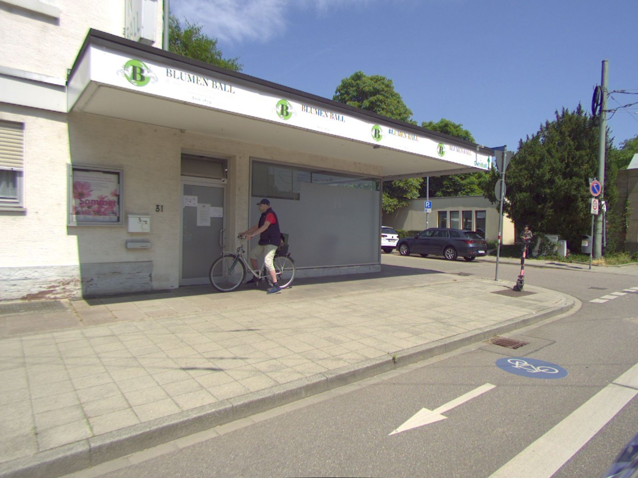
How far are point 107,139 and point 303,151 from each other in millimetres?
4271

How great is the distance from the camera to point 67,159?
6.76 metres

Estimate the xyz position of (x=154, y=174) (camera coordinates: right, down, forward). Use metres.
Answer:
(-3.11, -1.18, 7.63)

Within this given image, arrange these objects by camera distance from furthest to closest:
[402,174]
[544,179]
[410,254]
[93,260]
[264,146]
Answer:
[410,254] > [544,179] > [402,174] > [264,146] > [93,260]

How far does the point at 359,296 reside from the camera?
783 centimetres

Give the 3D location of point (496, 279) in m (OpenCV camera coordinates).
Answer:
(5.13, 1.11, 11.28)

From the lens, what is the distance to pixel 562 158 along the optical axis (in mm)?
18961

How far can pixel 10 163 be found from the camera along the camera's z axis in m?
6.33

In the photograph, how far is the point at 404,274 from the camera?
11.1m

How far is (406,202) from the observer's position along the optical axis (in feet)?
98.3

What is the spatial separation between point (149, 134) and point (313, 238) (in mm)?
4355

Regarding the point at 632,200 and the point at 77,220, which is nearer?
the point at 77,220

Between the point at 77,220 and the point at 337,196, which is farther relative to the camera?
the point at 337,196

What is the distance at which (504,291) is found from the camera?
9079mm

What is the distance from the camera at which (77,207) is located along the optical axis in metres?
6.82

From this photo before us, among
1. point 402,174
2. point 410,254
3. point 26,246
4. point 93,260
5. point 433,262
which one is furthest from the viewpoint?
point 410,254

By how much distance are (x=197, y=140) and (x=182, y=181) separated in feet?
2.85

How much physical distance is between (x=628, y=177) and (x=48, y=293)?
918 inches

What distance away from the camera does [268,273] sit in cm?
804

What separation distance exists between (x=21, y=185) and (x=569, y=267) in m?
17.4

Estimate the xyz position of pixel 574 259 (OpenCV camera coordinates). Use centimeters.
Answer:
(1137, 87, 1719)

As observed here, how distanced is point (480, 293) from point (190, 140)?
689 cm

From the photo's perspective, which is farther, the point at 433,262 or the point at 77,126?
the point at 433,262
